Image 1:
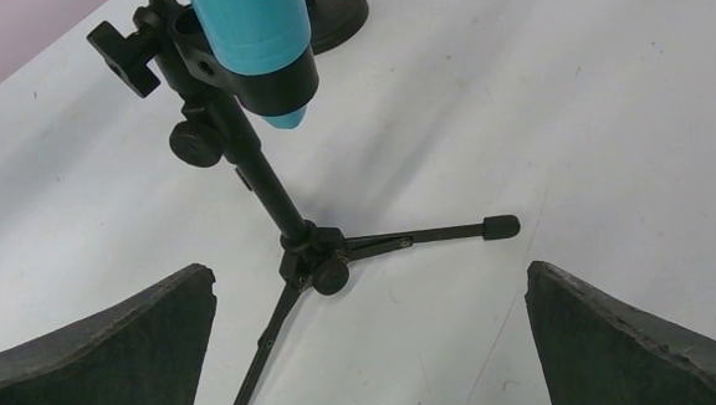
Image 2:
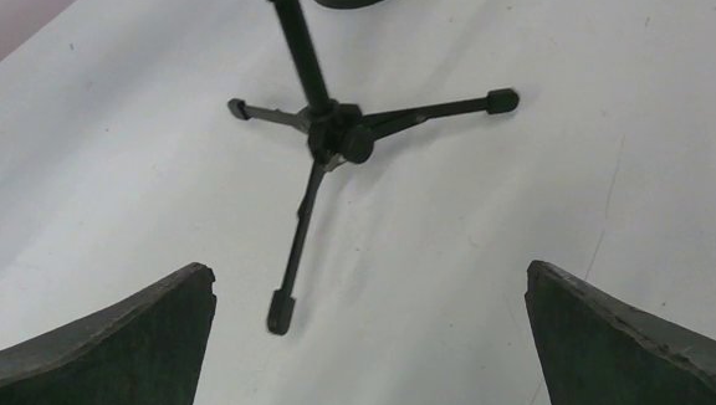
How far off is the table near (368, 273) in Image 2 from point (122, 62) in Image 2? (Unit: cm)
38.2 centimetres
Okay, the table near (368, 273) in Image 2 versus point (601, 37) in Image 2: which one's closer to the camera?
the table near (368, 273) in Image 2
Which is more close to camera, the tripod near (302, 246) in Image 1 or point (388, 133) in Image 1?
the tripod near (302, 246) in Image 1
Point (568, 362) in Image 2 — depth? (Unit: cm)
11.8 centimetres
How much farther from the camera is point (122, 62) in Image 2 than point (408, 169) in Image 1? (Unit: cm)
17.4 centimetres
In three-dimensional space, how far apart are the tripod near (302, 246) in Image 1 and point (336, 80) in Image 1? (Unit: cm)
21.1 centimetres
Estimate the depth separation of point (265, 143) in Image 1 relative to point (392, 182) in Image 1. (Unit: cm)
6.6 centimetres
